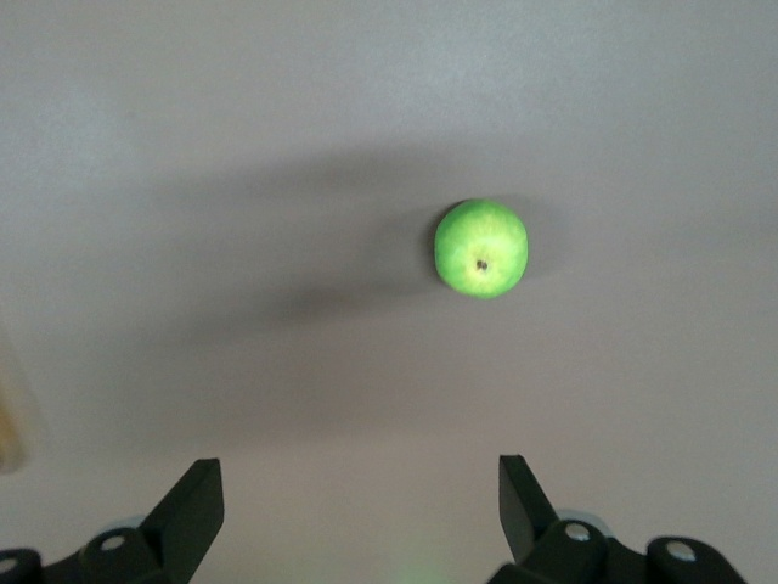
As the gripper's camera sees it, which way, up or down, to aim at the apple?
up
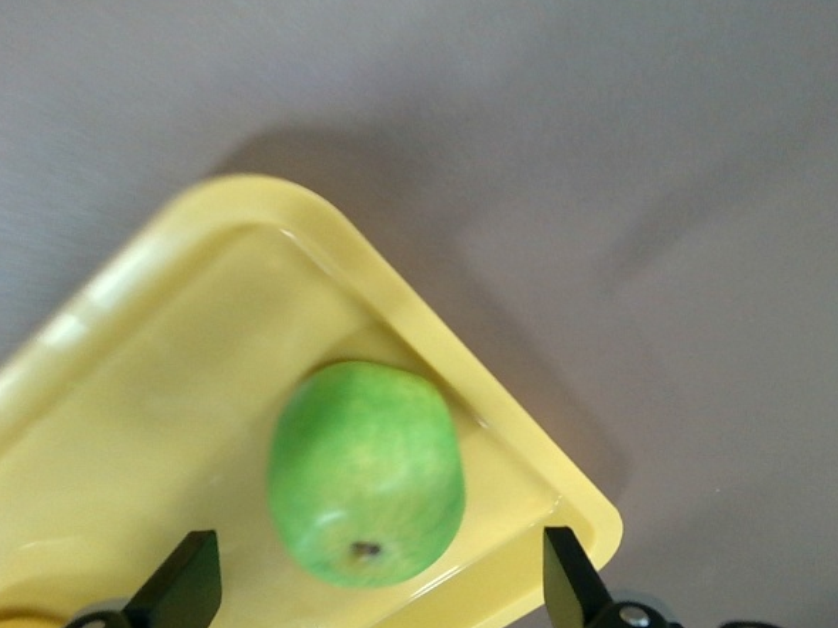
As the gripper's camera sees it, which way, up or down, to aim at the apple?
up
